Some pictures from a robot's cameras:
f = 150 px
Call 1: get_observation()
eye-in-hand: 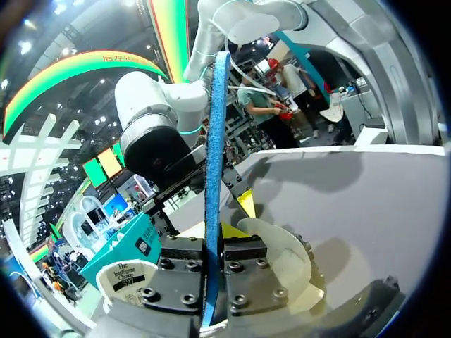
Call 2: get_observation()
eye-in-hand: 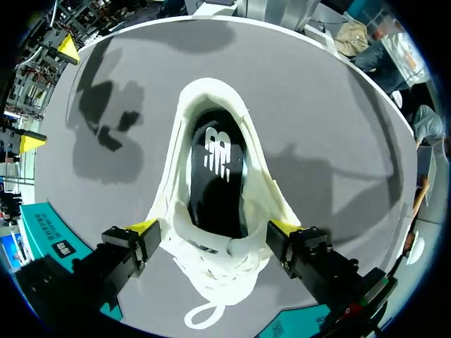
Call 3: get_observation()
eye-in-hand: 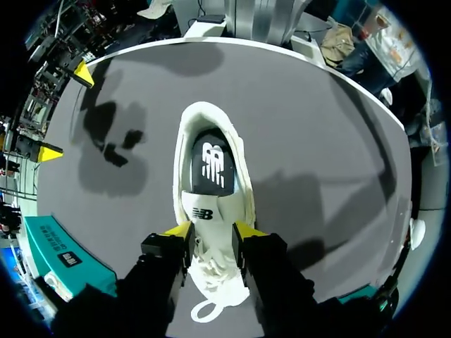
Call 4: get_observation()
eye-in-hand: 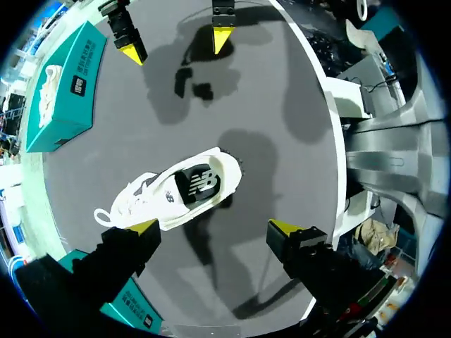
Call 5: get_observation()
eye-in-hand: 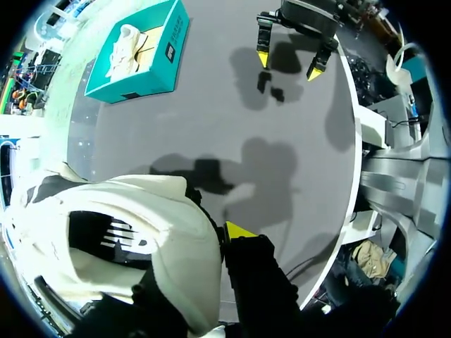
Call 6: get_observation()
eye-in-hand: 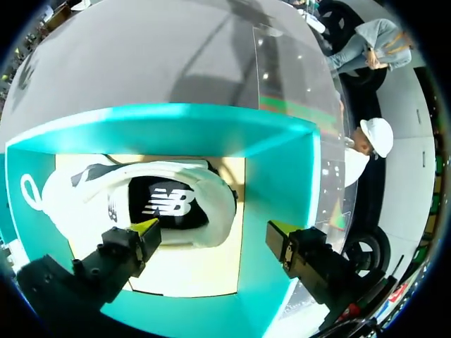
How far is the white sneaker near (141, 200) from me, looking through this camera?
5.7 inches
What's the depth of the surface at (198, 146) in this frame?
5.8 inches
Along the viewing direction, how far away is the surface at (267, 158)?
6.1 inches
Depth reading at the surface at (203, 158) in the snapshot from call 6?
8.1 inches
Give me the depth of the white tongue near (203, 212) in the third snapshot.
5.4 inches
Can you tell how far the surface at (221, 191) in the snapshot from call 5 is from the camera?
16.0 inches
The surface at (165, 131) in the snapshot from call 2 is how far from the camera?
8.4 inches
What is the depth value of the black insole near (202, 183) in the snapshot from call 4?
9.8 inches
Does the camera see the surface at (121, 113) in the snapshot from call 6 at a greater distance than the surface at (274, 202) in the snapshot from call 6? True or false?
false
